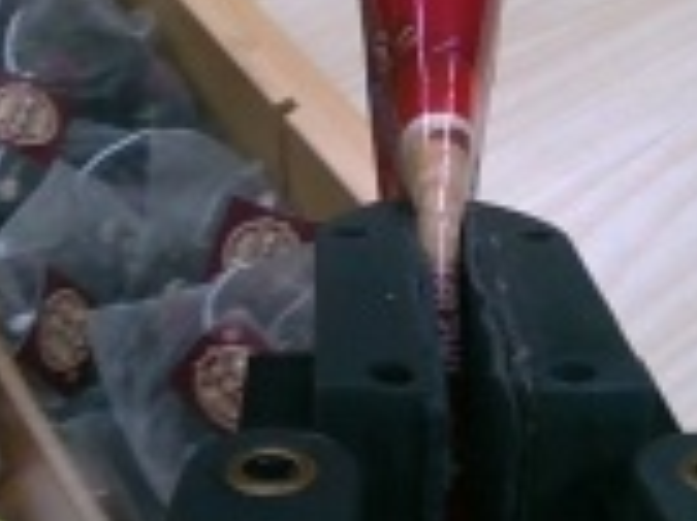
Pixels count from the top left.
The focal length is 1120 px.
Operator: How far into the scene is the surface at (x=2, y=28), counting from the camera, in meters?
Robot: 0.253 meters
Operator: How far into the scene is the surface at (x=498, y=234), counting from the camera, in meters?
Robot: 0.102 meters
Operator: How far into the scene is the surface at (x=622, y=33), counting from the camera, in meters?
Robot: 0.328 meters
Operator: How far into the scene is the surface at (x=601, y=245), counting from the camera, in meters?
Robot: 0.287 meters
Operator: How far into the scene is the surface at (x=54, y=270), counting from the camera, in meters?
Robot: 0.214 meters
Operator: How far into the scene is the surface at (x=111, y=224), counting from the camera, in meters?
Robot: 0.221 meters
